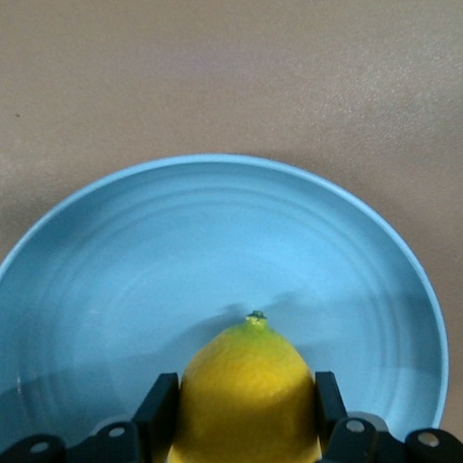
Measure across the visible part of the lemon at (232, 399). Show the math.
Real size ≈ 4.8 cm
Edges: (180, 399), (314, 399)
Size in the image = 314 − 180 = 134 px
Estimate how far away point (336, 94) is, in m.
0.162
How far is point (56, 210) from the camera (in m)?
0.136
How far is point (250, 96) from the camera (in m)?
0.160
